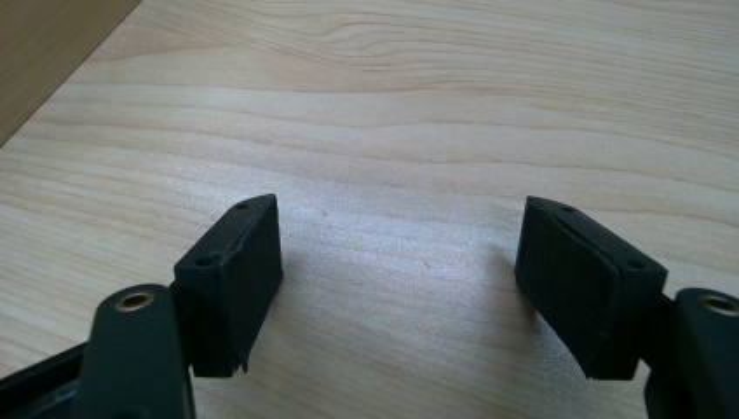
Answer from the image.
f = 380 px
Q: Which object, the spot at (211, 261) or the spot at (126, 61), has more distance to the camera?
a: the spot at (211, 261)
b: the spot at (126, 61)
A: b
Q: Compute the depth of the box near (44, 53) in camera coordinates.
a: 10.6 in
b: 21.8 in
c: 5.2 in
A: c
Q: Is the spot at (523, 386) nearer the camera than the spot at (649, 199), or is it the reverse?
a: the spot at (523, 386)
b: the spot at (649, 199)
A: a
